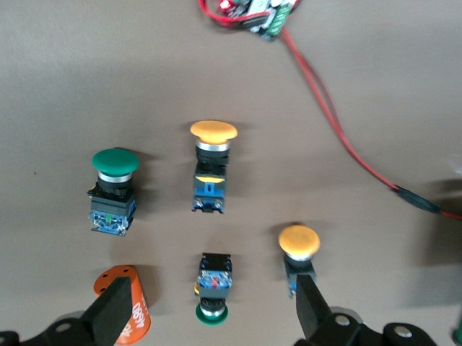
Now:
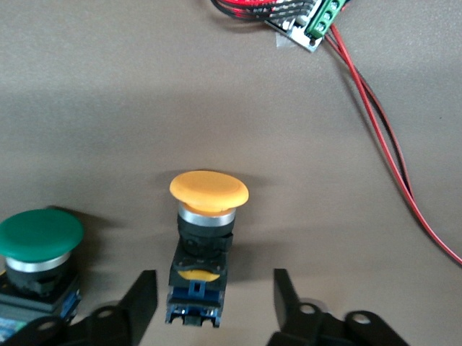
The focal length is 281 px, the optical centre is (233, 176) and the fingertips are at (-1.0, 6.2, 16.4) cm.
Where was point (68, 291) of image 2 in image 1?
[131, 198]
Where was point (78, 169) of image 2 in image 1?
[132, 122]
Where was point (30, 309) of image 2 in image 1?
[114, 206]
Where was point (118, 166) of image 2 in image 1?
[157, 119]
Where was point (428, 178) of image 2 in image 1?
[351, 119]
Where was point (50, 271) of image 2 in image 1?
[123, 183]
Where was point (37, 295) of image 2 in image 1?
[117, 197]
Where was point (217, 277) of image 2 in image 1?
[221, 180]
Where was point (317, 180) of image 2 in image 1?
[281, 124]
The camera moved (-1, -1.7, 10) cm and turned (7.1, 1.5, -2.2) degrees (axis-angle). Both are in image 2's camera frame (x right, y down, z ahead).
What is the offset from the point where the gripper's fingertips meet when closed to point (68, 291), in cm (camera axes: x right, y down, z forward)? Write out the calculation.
Same point in image 1: (131, 198)
Lens distortion: small
Without the rotation = (131, 198) rotated by (-7.1, -1.5, 2.2) degrees = (119, 230)
Disparity in y = 230 − 291 = -61 px
Pixels from centre = 230 − 176 = 54 px
Depth = (focal length × move down − pixels from centre × move ahead) / disparity = (281 × (-1.7) − 54 × 10) / (-61) = (-477.7 − 540) / (-61) = -1017.7 / (-61) = 16.7 cm
Right of the camera ≈ -9.9 cm
Down from the camera ≈ 7.0 cm
Offset = (right, down, depth) − fingertips = (-9.9, 7.0, 16.7) − (-1.0, 6.2, 16.4) = (-8.9, 0.8, 0.3) cm
If I closed now, would that point be between the fingertips? no
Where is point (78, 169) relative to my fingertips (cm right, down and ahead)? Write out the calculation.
Same point in image 1: (132, 122)
Lens distortion: small
Without the rotation = (132, 122) rotated by (-7.1, -1.5, 2.2) degrees = (127, 153)
Disparity in x = 127 − 78 = 49 px
Pixels from centre = 127 − 233 = -106 px
Depth = (focal length × move right − pixels from centre × move ahead) / disparity = (281 × (-1) − (-106) × 10) / 49 = (-281 − (-1060)) / 49 = 779 / 49 = 15.9 cm
Right of the camera = (x − centre x) × depth / focal length = (78 − 233) × 15.9 / 281 = -8.8 cm
Down from the camera = (y − centre y) × depth / focal length = (169 − 176) × 15.9 / 281 = -0.4 cm
Offset = (right, down, depth) − fingertips = (-8.8, -0.4, 15.9) − (-1.0, 6.2, 16.4) = (-7.8, -6.6, -0.5) cm
If I closed now, would that point be between the fingertips? no
